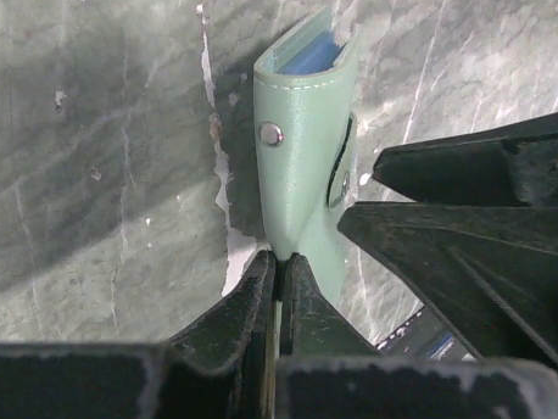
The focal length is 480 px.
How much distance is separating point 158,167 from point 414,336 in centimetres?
26.9

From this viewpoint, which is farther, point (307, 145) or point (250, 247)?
point (250, 247)

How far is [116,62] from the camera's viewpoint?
140 millimetres

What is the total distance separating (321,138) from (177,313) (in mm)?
102

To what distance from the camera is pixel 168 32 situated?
14.7 centimetres

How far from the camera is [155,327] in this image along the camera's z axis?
18.6cm

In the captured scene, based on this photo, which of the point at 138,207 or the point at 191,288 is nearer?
the point at 138,207

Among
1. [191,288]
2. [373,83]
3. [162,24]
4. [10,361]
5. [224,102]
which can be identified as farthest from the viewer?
[373,83]

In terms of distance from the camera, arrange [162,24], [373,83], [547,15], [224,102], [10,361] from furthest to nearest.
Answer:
[547,15]
[373,83]
[224,102]
[162,24]
[10,361]

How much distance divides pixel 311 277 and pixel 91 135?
0.077 m

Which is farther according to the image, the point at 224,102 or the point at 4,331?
the point at 224,102

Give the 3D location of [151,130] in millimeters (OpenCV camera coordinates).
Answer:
(-41, -25, 155)

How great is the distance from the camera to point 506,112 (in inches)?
13.03

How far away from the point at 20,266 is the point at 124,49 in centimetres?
7.0

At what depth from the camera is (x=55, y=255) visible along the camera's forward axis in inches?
5.87

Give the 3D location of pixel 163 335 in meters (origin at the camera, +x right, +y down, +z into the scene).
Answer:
(-0.045, 0.050, 0.191)

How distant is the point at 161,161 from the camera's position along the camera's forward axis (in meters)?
0.162

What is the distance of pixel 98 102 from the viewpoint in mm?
141

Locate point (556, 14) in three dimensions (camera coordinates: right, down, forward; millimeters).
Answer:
(199, -141, 329)

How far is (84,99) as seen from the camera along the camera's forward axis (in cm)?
13.8

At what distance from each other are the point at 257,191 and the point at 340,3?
3.26 inches

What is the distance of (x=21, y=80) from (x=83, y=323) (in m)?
0.082

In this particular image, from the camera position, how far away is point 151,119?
0.154 metres
